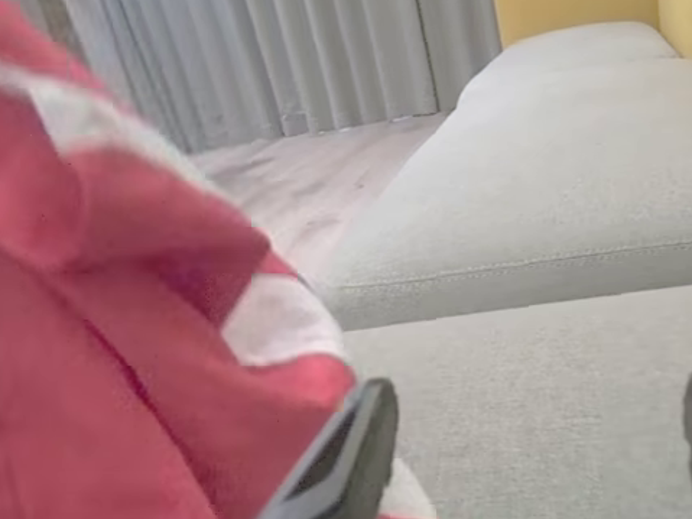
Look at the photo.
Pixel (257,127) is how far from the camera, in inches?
169.6 inches
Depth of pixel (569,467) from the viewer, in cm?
26.9 centimeters
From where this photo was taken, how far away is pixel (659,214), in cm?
62.8 centimeters
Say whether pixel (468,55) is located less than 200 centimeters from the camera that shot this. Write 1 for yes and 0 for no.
0
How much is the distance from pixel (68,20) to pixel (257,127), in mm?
1008 millimeters
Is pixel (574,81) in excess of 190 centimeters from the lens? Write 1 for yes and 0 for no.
0
